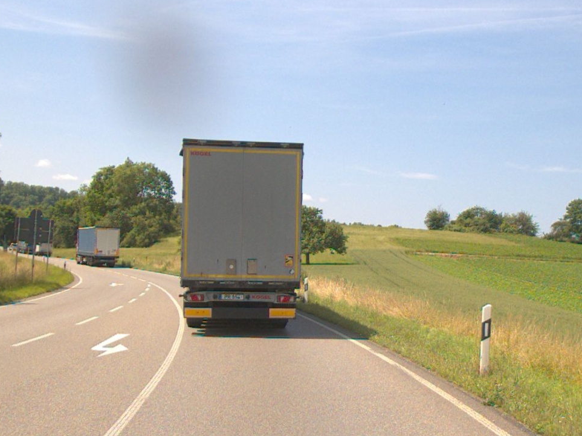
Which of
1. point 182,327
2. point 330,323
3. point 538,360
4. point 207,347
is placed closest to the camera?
point 538,360

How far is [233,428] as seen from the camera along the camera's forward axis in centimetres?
926

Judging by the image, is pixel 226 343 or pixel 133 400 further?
pixel 226 343

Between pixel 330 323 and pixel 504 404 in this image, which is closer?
pixel 504 404

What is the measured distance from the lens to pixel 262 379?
13.1 metres

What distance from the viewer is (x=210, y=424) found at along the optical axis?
9.36 m

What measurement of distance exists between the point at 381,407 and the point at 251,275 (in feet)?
31.9

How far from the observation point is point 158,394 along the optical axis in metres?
11.6

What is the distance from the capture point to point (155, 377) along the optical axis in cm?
1325

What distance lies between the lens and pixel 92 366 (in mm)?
14660

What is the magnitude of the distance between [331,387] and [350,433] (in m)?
3.57

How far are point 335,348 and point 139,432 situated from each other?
9.50 meters

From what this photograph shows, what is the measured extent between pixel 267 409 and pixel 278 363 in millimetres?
4908

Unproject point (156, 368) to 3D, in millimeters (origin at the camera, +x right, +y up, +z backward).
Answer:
(-1987, -2118, -14472)

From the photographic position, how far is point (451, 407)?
416 inches

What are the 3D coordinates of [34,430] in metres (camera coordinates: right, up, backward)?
(-2.37, -1.88, -9.10)

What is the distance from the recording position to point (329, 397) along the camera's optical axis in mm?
11443

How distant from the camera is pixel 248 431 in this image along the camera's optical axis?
9065mm

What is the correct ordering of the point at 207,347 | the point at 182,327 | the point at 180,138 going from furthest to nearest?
the point at 182,327 > the point at 180,138 > the point at 207,347

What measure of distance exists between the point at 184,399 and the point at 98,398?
3.17 ft

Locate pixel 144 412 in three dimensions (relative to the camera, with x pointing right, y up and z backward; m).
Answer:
(-1.53, -1.95, -10.24)

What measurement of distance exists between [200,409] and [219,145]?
34.1 ft
